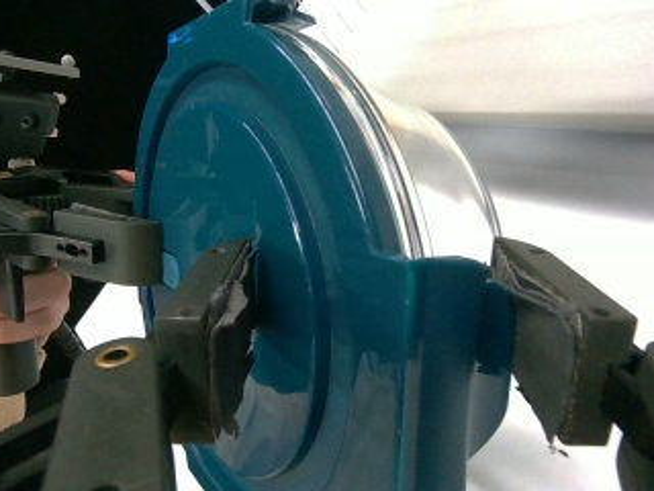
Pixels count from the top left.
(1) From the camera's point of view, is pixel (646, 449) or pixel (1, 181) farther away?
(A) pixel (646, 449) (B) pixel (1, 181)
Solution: B
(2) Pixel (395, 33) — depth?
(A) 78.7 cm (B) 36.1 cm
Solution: B
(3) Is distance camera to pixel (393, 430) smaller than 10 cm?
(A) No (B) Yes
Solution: B
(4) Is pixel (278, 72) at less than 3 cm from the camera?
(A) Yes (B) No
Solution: B
